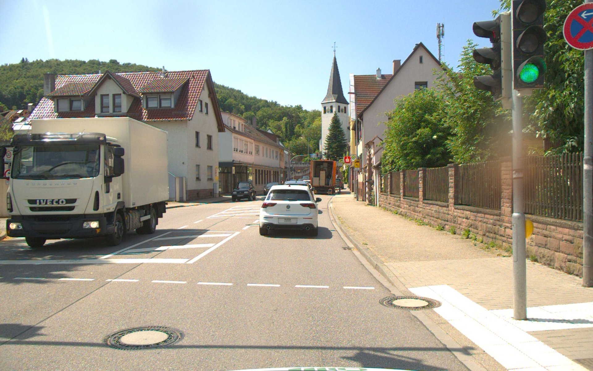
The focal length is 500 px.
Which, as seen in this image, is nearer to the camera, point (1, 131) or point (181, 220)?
point (181, 220)

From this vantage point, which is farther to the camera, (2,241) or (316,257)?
(2,241)

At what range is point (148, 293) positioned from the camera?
270 inches

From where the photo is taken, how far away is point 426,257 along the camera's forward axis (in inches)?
380

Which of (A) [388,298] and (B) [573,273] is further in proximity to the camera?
(B) [573,273]

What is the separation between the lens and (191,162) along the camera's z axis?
44503mm

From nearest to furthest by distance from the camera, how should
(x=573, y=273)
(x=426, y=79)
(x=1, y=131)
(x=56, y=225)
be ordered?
(x=573, y=273), (x=56, y=225), (x=426, y=79), (x=1, y=131)

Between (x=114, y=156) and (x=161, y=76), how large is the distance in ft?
123

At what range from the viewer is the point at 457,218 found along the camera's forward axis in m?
13.1

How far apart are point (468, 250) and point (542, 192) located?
1918 millimetres

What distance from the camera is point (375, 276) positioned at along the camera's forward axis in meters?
8.29

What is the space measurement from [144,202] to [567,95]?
10.5 metres

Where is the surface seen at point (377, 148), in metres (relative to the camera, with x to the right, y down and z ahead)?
(4.84, -2.08, 31.63)

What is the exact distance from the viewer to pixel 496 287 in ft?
23.0

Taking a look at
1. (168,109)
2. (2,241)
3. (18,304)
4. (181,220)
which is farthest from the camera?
(168,109)

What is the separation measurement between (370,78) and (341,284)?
5773 centimetres

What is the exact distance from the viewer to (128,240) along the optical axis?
12.8 meters

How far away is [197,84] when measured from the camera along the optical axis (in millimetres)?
46494

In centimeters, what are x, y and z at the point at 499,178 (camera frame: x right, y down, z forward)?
(430, -8, 1085)

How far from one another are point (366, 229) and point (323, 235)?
1677 millimetres

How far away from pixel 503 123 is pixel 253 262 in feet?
24.9

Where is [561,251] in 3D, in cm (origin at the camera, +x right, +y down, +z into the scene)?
(419, 106, 802)

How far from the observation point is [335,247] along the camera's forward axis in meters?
12.3
